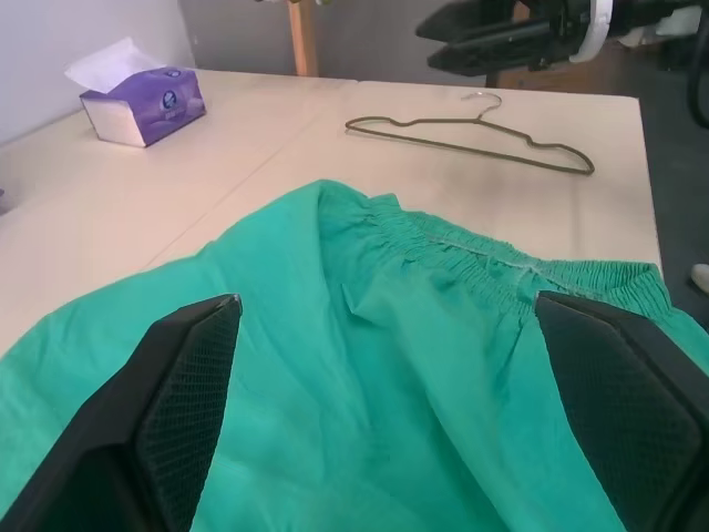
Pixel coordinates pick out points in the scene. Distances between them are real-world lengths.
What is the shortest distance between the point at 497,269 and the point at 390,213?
0.10 m

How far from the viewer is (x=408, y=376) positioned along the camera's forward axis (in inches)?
9.00

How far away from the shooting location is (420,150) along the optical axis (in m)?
0.47

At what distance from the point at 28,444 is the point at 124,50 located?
52.9 cm

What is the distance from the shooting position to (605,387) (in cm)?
7.6

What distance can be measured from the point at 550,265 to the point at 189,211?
31.4cm

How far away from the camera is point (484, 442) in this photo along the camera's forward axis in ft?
0.64

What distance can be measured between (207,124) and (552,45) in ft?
1.48

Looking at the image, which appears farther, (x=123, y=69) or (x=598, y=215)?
(x=123, y=69)

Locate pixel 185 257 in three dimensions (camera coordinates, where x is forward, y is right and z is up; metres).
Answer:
(0.353, -0.137, 0.009)

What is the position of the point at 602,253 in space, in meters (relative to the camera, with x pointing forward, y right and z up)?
(0.317, 0.181, 0.012)

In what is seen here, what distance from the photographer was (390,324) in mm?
246

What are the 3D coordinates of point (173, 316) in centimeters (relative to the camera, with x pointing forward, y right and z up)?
(8.5, -3.5, -0.9)

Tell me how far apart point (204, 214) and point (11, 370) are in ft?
0.65

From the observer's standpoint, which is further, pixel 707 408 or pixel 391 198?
pixel 391 198

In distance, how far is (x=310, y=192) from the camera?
335 mm

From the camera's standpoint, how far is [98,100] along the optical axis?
51.6 cm

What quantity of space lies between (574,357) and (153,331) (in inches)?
3.17

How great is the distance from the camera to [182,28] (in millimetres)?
784

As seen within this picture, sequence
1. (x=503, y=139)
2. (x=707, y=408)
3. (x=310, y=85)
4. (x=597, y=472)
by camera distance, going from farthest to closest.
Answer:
(x=310, y=85)
(x=503, y=139)
(x=597, y=472)
(x=707, y=408)

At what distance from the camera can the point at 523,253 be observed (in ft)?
1.01

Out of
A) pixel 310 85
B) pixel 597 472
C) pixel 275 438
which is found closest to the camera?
pixel 597 472

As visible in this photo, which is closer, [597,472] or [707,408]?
[707,408]
